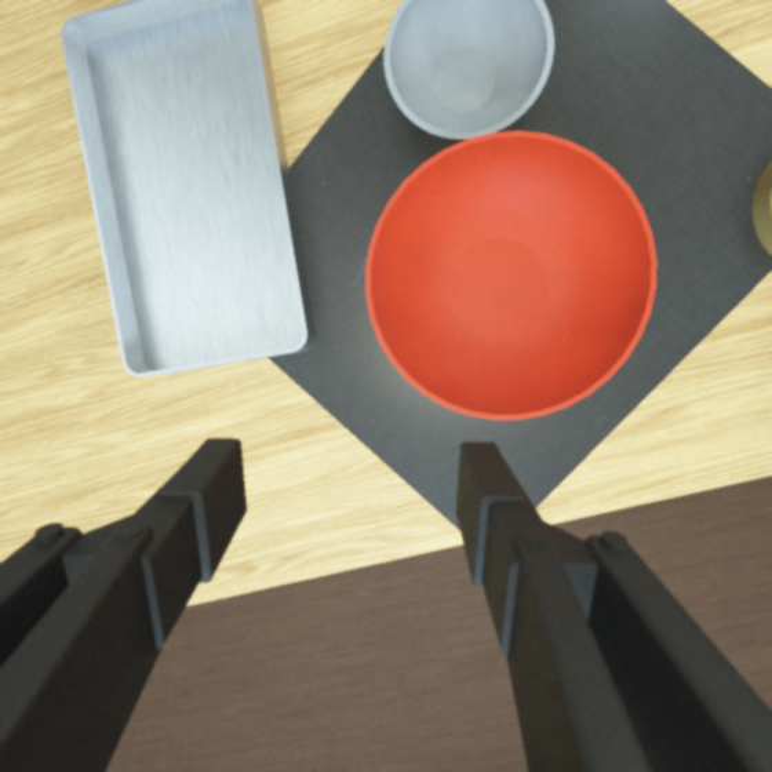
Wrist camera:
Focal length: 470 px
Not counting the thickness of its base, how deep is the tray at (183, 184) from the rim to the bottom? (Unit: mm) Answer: 21mm.
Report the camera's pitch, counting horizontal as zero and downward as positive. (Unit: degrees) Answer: 82 degrees.
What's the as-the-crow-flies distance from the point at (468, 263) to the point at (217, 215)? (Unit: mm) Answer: 186mm.
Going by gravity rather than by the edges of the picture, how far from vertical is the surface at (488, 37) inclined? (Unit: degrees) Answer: 52 degrees.
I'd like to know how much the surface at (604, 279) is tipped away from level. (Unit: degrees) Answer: 42 degrees.
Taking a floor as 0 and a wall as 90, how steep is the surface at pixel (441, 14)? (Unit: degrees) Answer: 46 degrees.
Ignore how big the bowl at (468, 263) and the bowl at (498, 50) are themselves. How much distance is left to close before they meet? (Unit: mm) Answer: 9mm.
